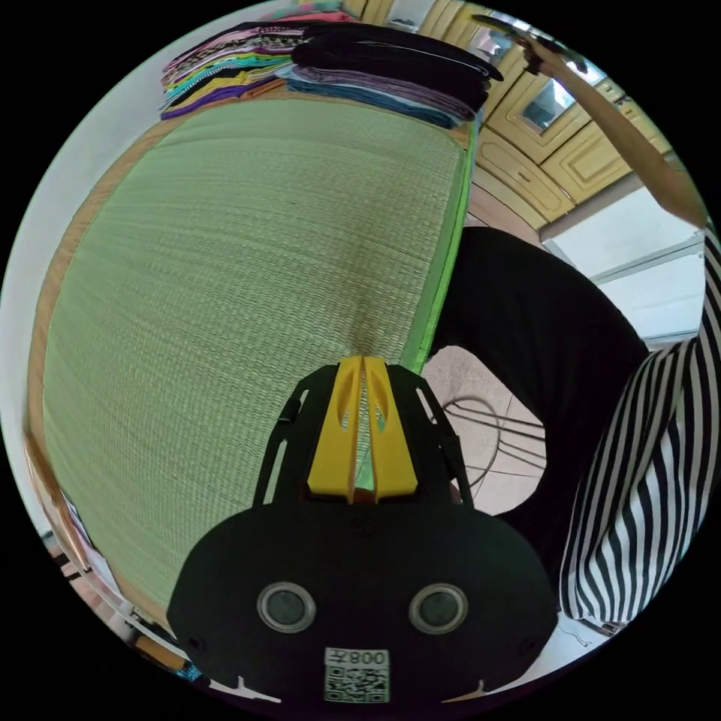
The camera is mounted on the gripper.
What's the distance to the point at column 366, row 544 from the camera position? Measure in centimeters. Estimated at 4.3 cm.
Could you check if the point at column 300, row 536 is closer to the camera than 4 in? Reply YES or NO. YES
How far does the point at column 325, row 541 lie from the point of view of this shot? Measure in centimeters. Maybe 4.4 cm.
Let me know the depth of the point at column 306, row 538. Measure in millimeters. Roughly 44 mm.
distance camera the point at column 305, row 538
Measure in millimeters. About 44 mm.
